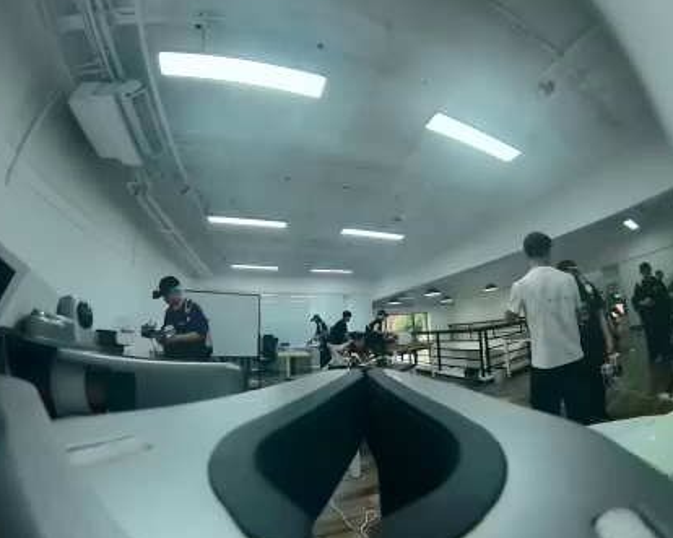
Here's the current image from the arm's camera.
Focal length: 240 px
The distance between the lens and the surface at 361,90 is 6.9 ft.
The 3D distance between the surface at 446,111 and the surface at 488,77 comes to 2.0 ft.
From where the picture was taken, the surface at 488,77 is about 5.5 ft away.
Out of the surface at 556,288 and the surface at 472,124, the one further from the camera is the surface at 472,124.
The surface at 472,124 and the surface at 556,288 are 7.2 ft apart.
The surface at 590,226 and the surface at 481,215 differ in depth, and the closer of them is the surface at 590,226.
